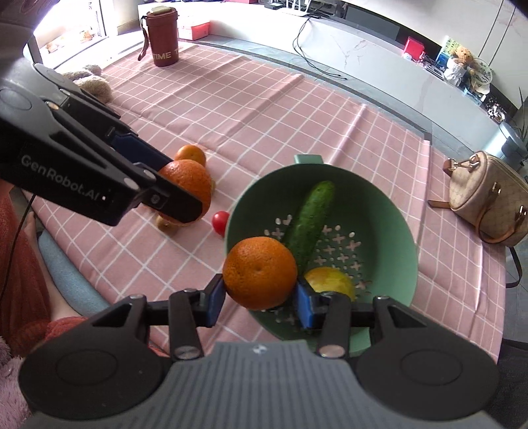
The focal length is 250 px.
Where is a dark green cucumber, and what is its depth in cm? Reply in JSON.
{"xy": [309, 221], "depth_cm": 24.8}
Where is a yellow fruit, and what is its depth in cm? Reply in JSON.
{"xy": [330, 282], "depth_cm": 21.7}
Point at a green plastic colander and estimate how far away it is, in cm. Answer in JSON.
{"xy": [389, 211], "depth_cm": 24.8}
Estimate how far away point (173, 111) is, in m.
0.41
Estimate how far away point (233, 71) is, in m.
0.50
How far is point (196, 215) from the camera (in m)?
0.14
